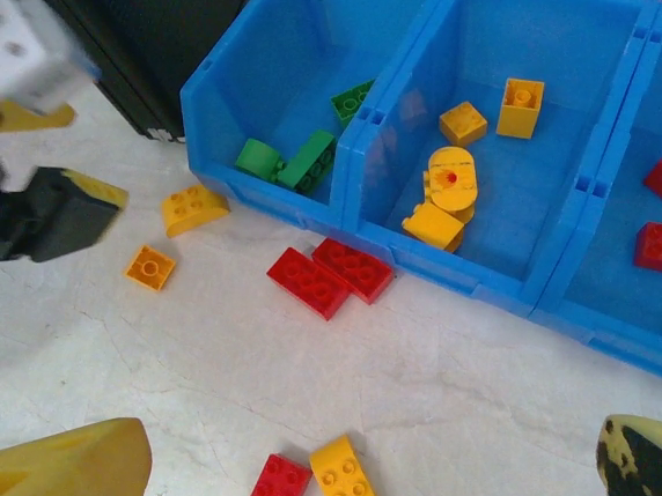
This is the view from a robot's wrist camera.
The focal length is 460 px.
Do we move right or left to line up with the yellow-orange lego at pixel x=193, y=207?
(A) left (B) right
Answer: (A)
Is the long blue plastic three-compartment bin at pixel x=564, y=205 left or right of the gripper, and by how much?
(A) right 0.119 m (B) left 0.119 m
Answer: (A)
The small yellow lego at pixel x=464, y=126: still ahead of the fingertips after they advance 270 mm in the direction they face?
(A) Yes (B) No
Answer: (A)
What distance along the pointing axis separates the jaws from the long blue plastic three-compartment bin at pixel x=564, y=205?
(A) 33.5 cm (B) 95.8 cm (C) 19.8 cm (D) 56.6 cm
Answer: (C)
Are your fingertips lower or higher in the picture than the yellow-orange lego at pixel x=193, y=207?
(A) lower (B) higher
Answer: (A)
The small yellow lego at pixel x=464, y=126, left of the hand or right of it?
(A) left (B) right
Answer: (B)
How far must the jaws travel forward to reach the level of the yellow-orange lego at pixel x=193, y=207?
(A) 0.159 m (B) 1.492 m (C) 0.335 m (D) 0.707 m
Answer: (C)
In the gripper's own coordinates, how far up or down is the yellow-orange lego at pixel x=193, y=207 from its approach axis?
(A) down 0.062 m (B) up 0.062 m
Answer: (A)
